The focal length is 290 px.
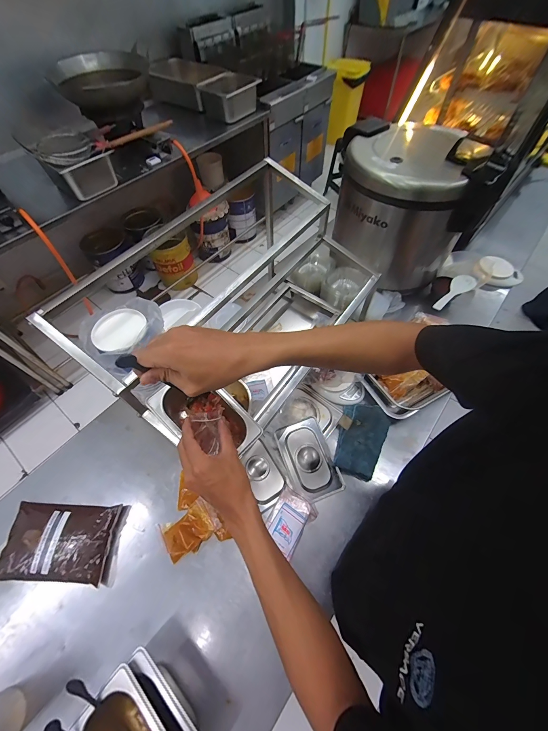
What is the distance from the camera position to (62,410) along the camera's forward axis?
166.2 cm

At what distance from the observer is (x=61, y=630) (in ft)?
1.776

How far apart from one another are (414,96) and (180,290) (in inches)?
66.90

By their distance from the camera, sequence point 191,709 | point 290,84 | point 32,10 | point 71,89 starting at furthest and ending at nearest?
point 290,84
point 71,89
point 32,10
point 191,709

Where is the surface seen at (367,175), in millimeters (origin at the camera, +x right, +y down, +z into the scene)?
(233, -471, 719)

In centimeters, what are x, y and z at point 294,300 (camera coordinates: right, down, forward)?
(6.6, -21.6, 96.0)

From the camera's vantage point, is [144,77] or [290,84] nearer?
[144,77]

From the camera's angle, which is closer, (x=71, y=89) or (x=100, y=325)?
(x=100, y=325)

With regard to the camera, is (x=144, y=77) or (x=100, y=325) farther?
(x=144, y=77)

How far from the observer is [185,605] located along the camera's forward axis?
56.5 centimetres

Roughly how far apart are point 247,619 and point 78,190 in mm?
1670

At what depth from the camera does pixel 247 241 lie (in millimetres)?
2438

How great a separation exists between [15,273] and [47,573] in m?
2.088

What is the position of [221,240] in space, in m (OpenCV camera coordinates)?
(-0.409, -0.966, 2.243)

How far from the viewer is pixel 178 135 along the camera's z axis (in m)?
2.056

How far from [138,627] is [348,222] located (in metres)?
1.043

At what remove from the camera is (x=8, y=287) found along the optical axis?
192.4 cm

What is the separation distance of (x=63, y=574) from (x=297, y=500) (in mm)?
473

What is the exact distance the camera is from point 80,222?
210.9cm

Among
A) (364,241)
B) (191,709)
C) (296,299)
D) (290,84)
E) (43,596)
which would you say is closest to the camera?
(191,709)

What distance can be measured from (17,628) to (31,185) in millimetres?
1821

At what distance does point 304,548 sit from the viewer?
1.968 feet

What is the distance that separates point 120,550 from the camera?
61.5 centimetres
